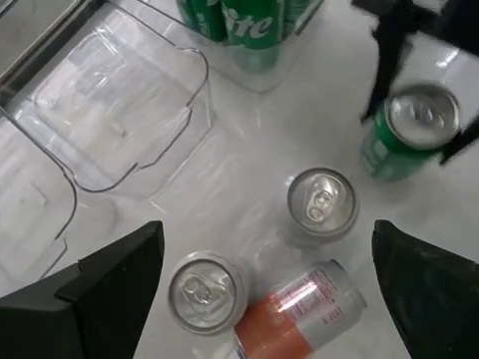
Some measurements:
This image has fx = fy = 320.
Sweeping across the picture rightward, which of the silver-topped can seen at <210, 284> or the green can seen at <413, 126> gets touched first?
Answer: The silver-topped can.
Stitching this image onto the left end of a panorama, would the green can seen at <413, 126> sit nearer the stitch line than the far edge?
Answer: Yes.
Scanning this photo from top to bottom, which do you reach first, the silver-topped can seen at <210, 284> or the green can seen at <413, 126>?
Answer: The green can.
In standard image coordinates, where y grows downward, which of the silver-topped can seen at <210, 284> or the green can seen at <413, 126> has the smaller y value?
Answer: The green can.
